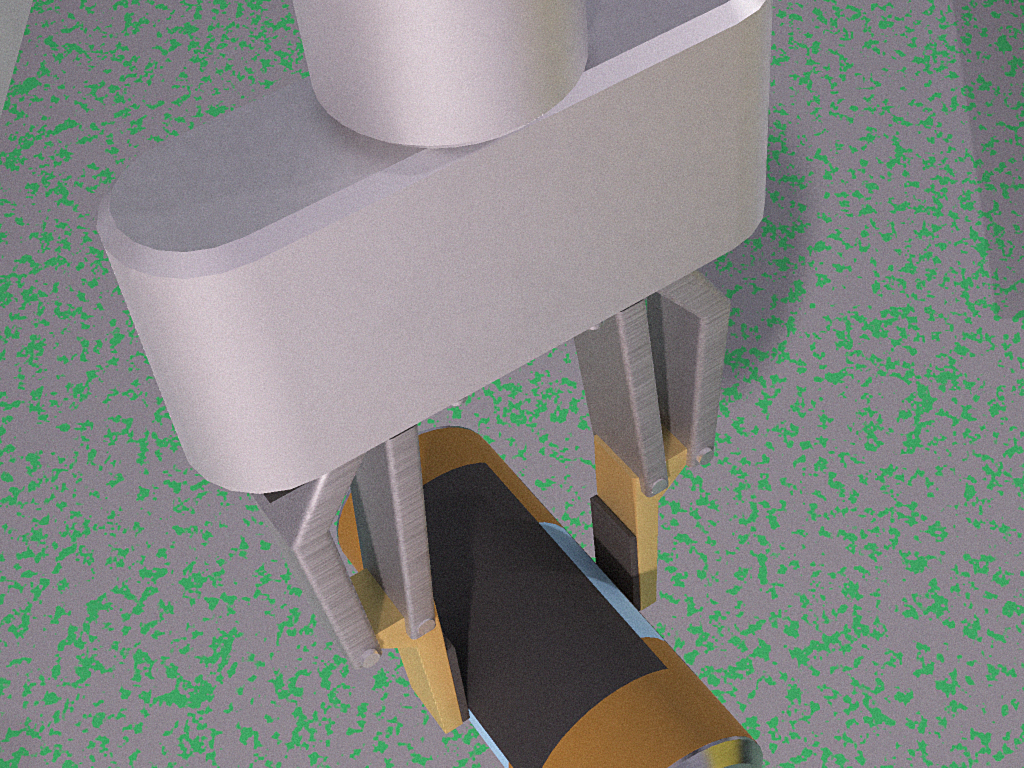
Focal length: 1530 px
Who's closer to the camera, pixel column 616, row 258 or pixel column 453, row 153?
Answer: Pixel column 453, row 153.
What's the distance to pixel column 444, row 314 from the camera position? I need it in cm.
Answer: 28.5 cm.
how far is pixel column 453, row 153 from pixel column 89, row 350 in real life
I need it in cm.
Answer: 37.6 cm.
